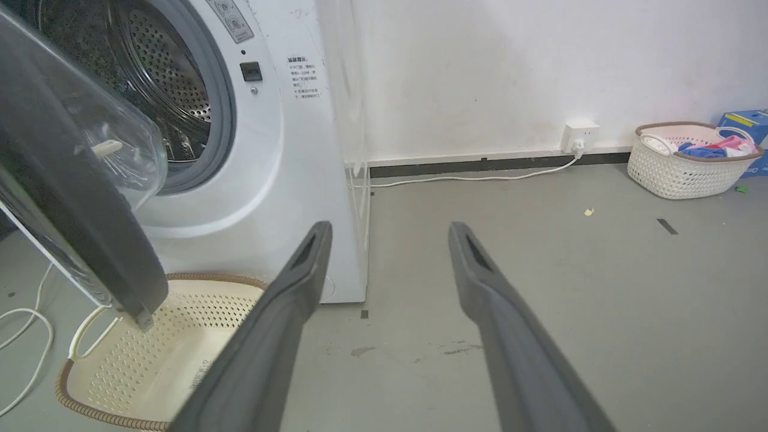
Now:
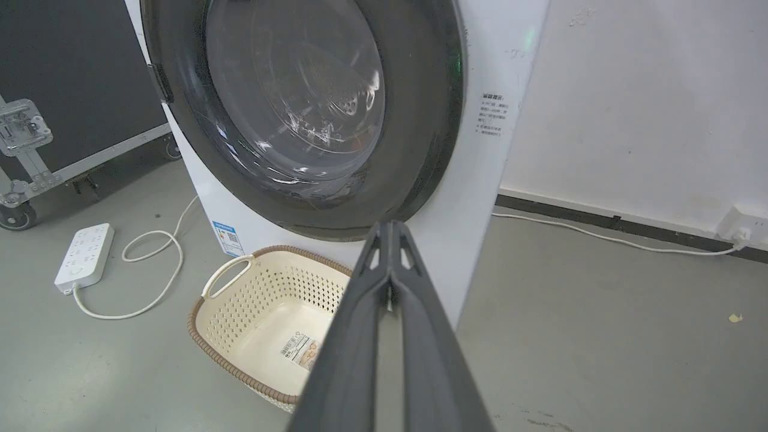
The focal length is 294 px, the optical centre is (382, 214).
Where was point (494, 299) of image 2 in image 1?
[398, 260]
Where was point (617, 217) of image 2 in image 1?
[484, 159]
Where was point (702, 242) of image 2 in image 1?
[553, 160]
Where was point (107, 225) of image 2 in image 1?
out of view
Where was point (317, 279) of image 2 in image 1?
[211, 299]
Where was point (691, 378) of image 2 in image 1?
[566, 270]
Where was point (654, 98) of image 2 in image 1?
[479, 48]
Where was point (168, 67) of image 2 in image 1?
out of view
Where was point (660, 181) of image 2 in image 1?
[506, 118]
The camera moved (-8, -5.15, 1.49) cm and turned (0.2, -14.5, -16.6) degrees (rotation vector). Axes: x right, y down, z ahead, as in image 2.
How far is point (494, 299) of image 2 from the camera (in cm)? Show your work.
Same point in image 1: (398, 260)
Lens distortion: small
Corrected for the turn = (398, 260) rotated by (-0.2, 14.5, 16.6) degrees = (459, 277)
Parallax in x = 459 - 494 = -35 px
Pixels from centre = 459 - 382 = 77 px
Depth = (focal length × move right - pixels from centre × move ahead) / parallax = (294 × (-8) - 77 × 1.49) / (-35) = (-2352 - 114.73) / (-35) = -2466.73 / (-35) = 70.5 cm
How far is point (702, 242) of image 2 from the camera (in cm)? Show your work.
Same point in image 1: (553, 160)
Lens distortion: too large to triangulate
Estimated depth ≈ 78.7 cm
